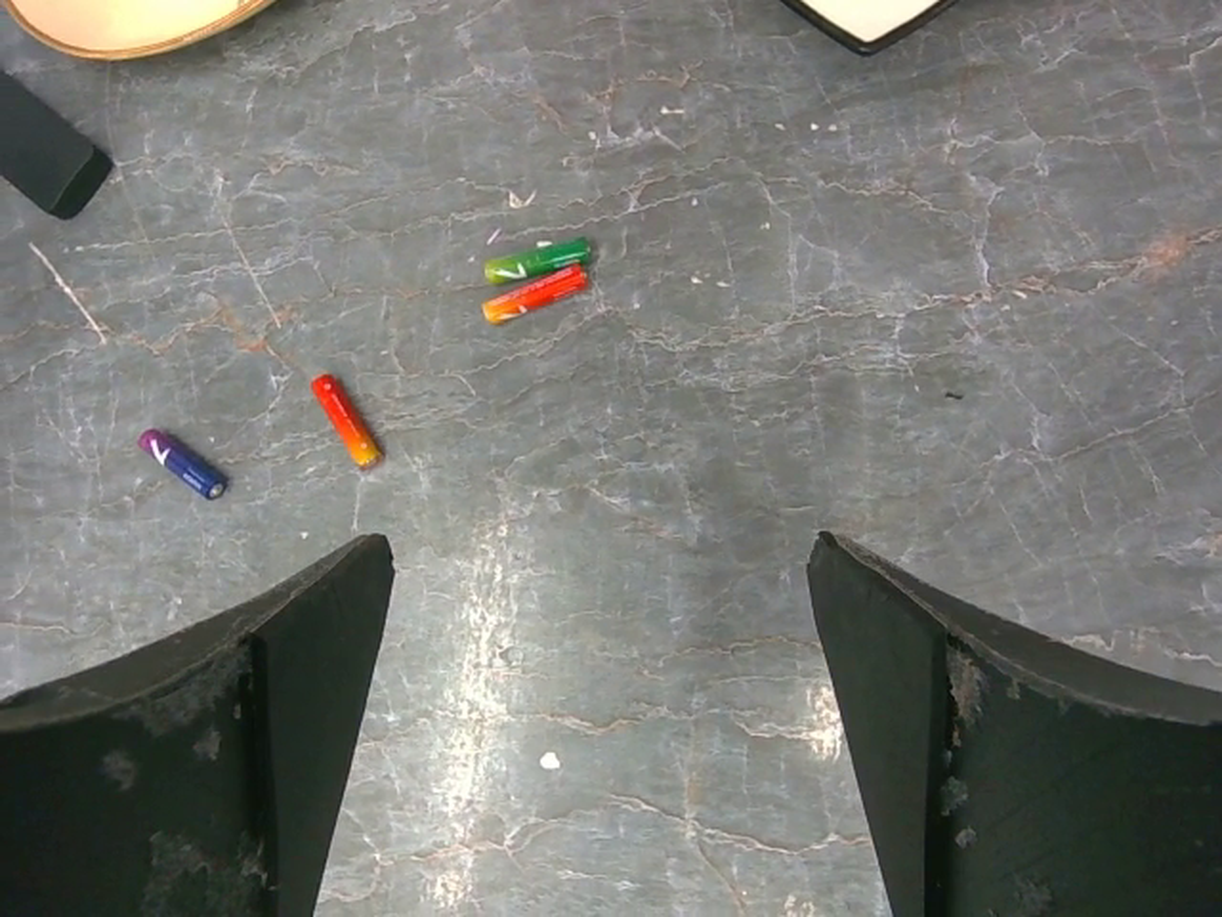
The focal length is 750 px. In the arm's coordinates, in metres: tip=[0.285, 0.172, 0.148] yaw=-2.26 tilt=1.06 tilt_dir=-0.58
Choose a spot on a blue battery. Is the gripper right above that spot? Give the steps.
Blue battery: pixel (159, 444)
Spot straight below the gripper: (667, 565)
Gap right in the image ≈ -0.216 m
Gap up in the image ≈ 0.054 m
Image right, in the arm's axes = (cos(yaw), sin(yaw)) = (cos(-2.26), sin(-2.26)) = (-0.636, -0.772)
Image up, in the arm's axes = (-sin(yaw), cos(yaw)) = (0.772, -0.636)
Move = gap right × image right + gap up × image up = -0.216 × (-0.636, -0.772) + 0.054 × (0.772, -0.636) = (0.179, 0.132) m
New position = tip + move = (0.285, 0.172) + (0.179, 0.132) = (0.464, 0.304) m
Length of the move = √(0.179² + 0.132²) = 0.222 m
Lined up (within 0.02 m)? 0.222 ≥ 0.02, so no
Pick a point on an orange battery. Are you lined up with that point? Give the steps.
Orange battery: pixel (329, 392)
Spot straight below the gripper: (667, 565)
Gap right in the image ≈ -0.137 m
Gap up in the image ≈ 0.072 m
Image right, in the arm's axes = (cos(yaw), sin(yaw)) = (cos(-2.26), sin(-2.26)) = (-0.636, -0.772)
Image up, in the arm's axes = (-sin(yaw), cos(yaw)) = (0.772, -0.636)
Move = gap right × image right + gap up × image up = -0.137 × (-0.636, -0.772) + 0.072 × (0.772, -0.636) = (0.143, 0.060) m
New position = tip + move = (0.285, 0.172) + (0.143, 0.060) = (0.428, 0.232) m
Length of the move = √(0.143² + 0.060²) = 0.155 m
Lined up (within 0.02 m)? 0.155 ≥ 0.02, so no
